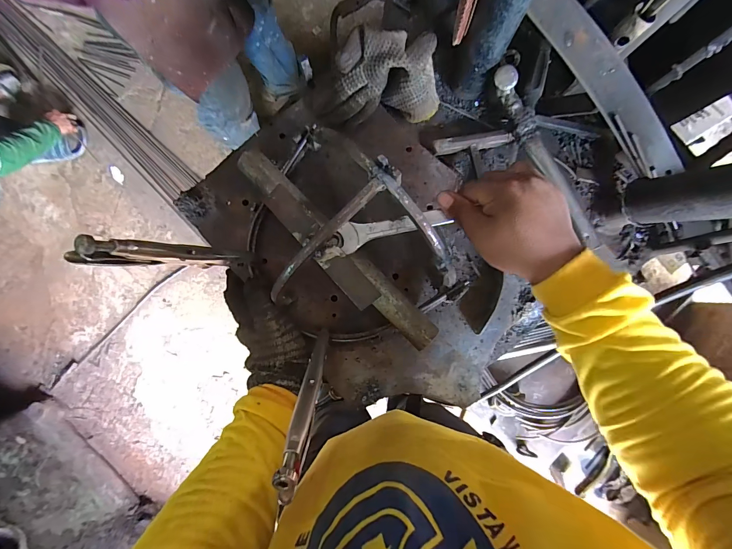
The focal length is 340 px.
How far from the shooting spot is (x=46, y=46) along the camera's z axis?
50.46 inches

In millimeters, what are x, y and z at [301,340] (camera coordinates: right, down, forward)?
(-73, 75, 386)

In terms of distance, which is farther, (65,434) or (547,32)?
(65,434)

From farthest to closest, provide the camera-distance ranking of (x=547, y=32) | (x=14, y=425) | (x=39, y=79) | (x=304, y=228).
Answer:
(x=39, y=79), (x=14, y=425), (x=547, y=32), (x=304, y=228)

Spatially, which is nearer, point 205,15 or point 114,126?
point 205,15

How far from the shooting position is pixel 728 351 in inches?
37.88

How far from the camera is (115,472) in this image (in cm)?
123.6

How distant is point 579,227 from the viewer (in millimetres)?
410

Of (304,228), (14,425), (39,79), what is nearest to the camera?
(304,228)

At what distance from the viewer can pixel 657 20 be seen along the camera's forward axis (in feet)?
1.17

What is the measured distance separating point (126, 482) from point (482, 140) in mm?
1607

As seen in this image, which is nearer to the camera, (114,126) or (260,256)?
(260,256)

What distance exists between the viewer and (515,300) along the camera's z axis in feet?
1.34

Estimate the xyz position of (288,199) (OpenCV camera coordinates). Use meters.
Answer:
(-0.073, -0.071, 0.320)

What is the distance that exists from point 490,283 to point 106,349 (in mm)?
1457

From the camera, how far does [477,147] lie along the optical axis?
1.406ft

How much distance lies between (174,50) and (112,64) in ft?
3.53

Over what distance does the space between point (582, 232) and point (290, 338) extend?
0.37 metres

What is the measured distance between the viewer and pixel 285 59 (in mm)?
1060

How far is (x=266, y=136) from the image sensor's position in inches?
16.99

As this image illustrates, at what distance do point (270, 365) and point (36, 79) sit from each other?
1.69 meters

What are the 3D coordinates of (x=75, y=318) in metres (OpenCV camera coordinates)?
(-1.094, 0.166, 1.278)

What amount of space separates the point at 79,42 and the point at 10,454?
1.47 m
